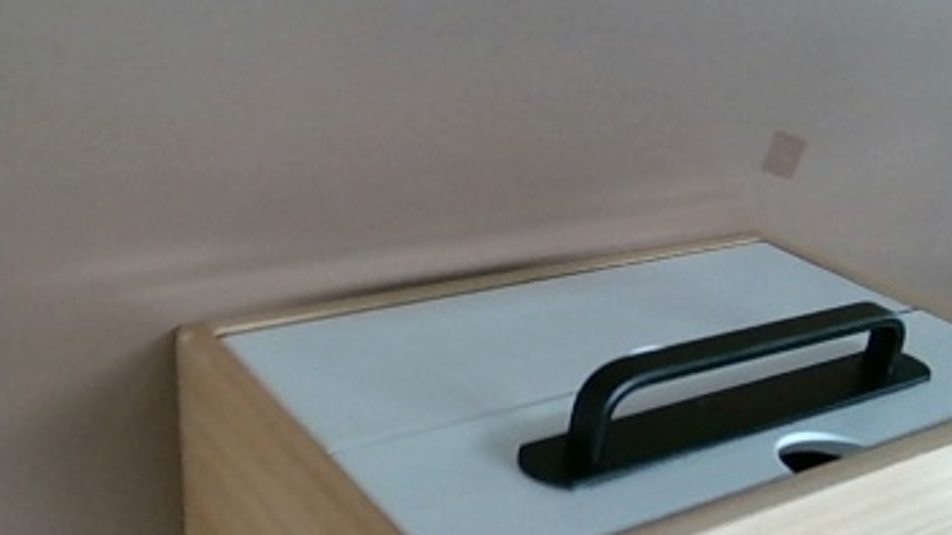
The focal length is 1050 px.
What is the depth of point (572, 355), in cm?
42.8
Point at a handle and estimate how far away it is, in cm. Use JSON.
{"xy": [582, 455], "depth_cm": 34.8}
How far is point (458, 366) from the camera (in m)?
0.41
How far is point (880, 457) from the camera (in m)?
0.38
